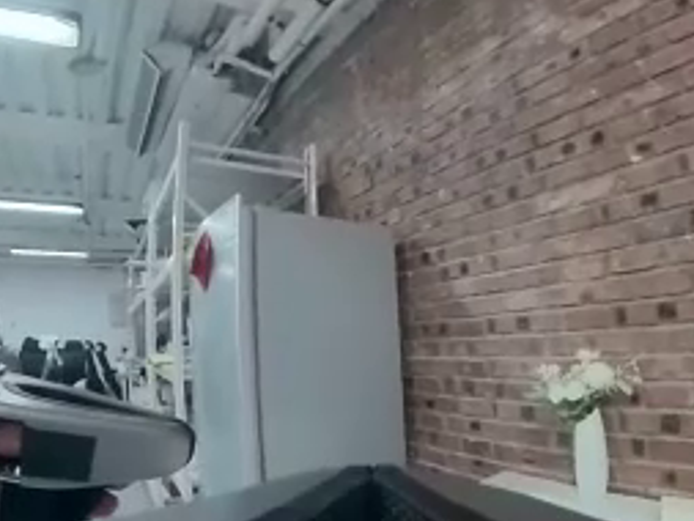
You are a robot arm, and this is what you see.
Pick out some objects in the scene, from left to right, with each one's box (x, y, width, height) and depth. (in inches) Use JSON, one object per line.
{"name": "white metal shelving unit", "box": [126, 123, 192, 299], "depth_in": 67.0}
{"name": "white refrigerator", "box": [189, 197, 217, 299], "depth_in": 42.5}
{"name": "white flower vase", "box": [573, 411, 36, 91], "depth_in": 32.2}

